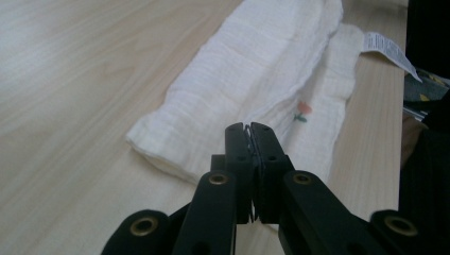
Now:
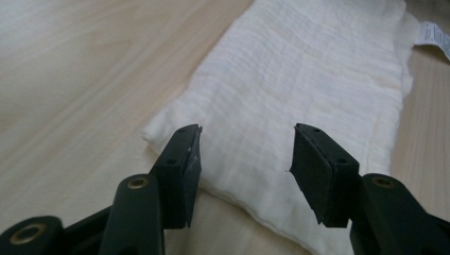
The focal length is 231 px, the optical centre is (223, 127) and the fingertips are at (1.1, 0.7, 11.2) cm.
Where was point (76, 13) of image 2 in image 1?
[91, 50]
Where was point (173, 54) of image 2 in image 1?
[167, 74]
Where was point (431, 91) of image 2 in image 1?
[375, 89]
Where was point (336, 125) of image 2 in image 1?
[287, 124]
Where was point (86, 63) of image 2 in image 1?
[101, 86]
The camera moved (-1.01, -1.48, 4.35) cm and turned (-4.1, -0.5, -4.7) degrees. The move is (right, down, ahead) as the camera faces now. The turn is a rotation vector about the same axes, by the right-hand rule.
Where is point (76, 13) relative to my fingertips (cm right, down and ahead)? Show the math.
In image 1: (91, 50)
Lens distortion: small, but there's too little parallax to triangulate reliably
Depth ≈ 15.4 cm
Right of the camera = (x − centre x) × depth ÷ focal length = (76 − 223) × 15.4 ÷ 231 = -9.8 cm
Down from the camera = (y − centre y) × depth ÷ focal length = (13 − 127) × 15.4 ÷ 231 = -7.6 cm
Offset = (right, down, depth) − fingertips = (-9.8, -7.6, 15.4) − (1.1, 0.7, 11.2) = (-10.9, -8.3, 4.2) cm
Between the fingers? no
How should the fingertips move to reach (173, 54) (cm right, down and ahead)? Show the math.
In image 1: (167, 74)
Lens distortion: small
With the camera's turn undone = (167, 74) rotated by (4.1, 0.5, 4.7) degrees = (173, 52)
Parallax in y = 52 − 54 = -2 px, too small to triangulate
Depth ≈ 15.5 cm
Right of the camera = (x − centre x) × depth ÷ focal length = (173 − 223) × 15.5 ÷ 231 = -3.4 cm
Down from the camera = (y − centre y) × depth ÷ focal length = (54 − 127) × 15.5 ÷ 231 = -4.9 cm
Offset = (right, down, depth) − fingertips = (-3.4, -4.9, 15.5) − (1.1, 0.7, 11.2) = (-4.5, -5.6, 4.3) cm
Between the fingers? no
